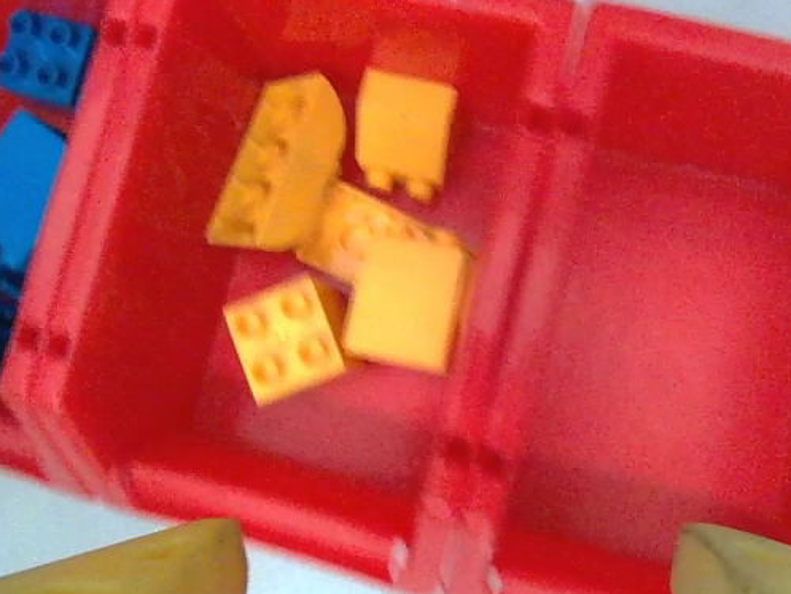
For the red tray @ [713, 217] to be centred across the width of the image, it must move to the left.
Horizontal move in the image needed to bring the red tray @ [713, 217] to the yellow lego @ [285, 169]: left.
